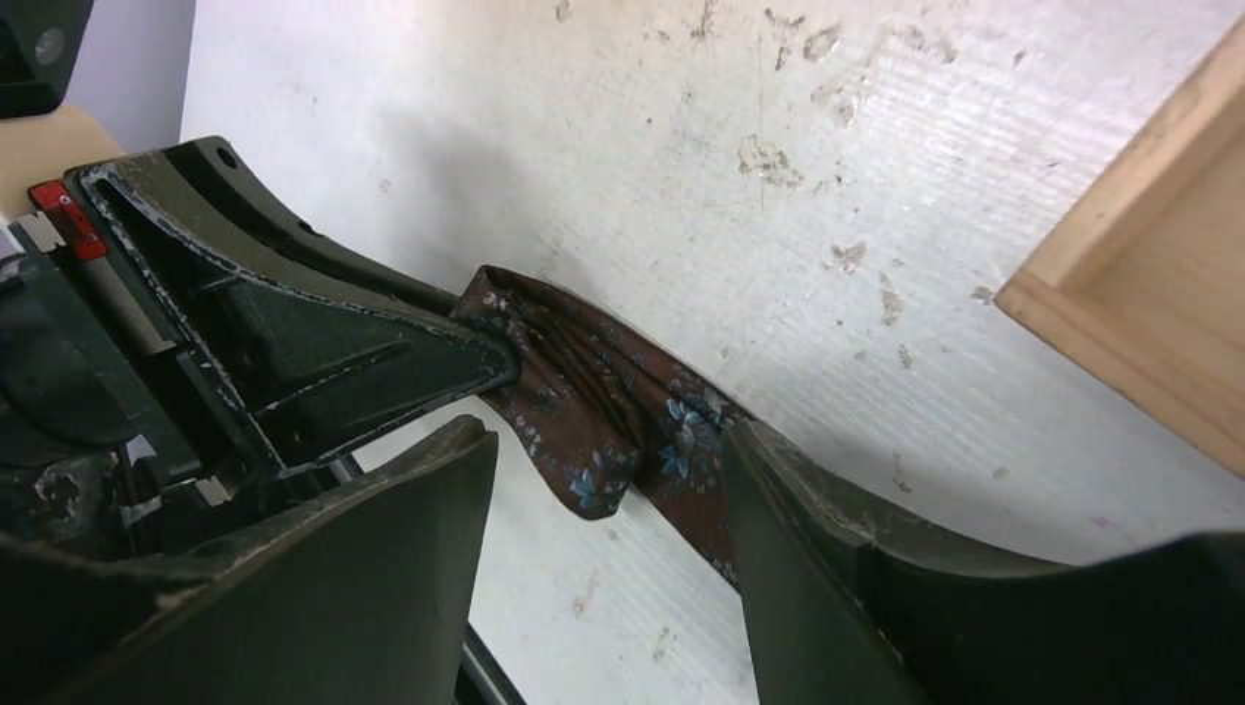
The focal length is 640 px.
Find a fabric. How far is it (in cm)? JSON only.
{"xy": [615, 414], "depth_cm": 19.8}
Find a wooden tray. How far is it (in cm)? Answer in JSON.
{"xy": [1126, 293], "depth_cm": 12.5}
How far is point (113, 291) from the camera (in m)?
0.170
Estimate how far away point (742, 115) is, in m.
0.180
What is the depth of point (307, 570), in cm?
6.4
